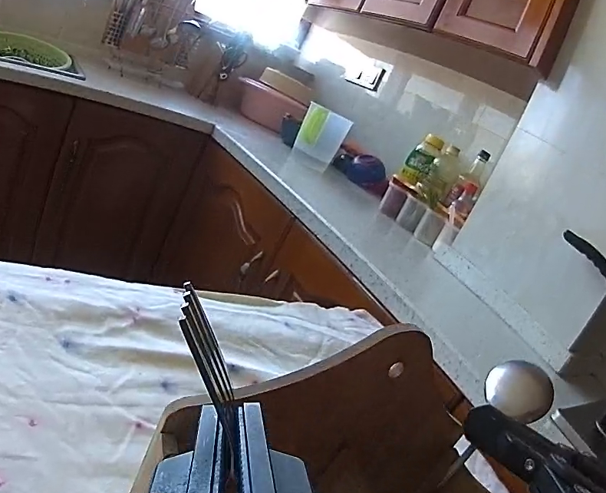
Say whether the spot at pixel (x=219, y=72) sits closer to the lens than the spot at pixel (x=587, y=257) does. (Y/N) N
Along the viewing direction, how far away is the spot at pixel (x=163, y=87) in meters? 1.41
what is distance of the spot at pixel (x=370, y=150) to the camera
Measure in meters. 1.53
